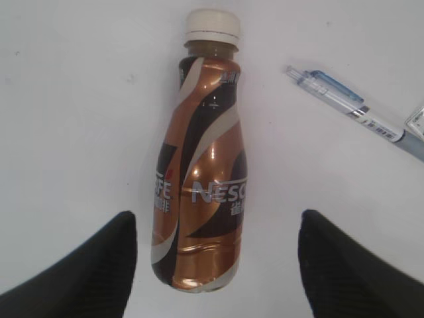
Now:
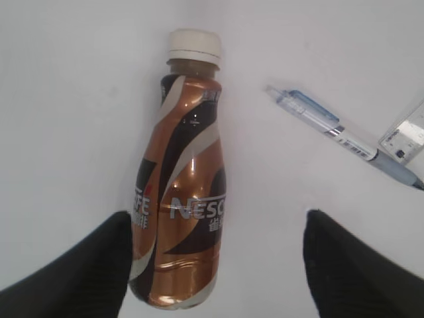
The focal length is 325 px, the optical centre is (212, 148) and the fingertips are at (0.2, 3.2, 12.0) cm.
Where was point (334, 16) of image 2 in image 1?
out of view
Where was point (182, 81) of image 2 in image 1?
[201, 63]
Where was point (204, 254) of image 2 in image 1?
[226, 238]
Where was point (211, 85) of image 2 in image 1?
[229, 67]
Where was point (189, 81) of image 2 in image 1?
[207, 62]
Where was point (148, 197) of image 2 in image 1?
[169, 181]
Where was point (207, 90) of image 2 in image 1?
[225, 72]
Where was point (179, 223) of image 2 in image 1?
[200, 207]
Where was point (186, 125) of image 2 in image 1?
[206, 108]
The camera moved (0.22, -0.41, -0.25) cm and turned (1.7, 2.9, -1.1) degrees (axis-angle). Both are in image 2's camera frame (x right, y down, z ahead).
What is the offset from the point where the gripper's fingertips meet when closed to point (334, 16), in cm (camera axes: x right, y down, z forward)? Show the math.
Match in image 1: out of view, so can't triangulate
Depth by eye ~ 23.1 cm
Right of the camera = (x - centre x) * depth / focal length = (334 - 212) * 23.1 / 325 = 8.7 cm
Down from the camera = (y - centre y) * depth / focal length = (16 - 148) * 23.1 / 325 = -9.4 cm
Offset = (right, down, depth) - fingertips = (8.7, -9.4, 23.1) - (0.2, 3.2, 12.0) = (8.5, -12.6, 11.1) cm
Between the fingers? no
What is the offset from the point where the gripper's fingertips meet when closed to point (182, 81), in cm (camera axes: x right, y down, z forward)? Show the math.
Match in image 1: (201, 63)
Lens distortion: small
Corrected for the turn = (201, 63) rotated by (-1.7, -2.9, 1.1) degrees = (186, 73)
Parallax in y = 73 - 81 = -8 px, too small to triangulate
Depth by eye ~ 18.7 cm
Right of the camera = (x - centre x) * depth / focal length = (182 - 212) * 18.7 / 325 = -1.7 cm
Down from the camera = (y - centre y) * depth / focal length = (81 - 148) * 18.7 / 325 = -3.9 cm
Offset = (right, down, depth) - fingertips = (-1.7, -3.9, 18.7) - (0.2, 3.2, 12.0) = (-1.9, -7.1, 6.7) cm
Between the fingers? no
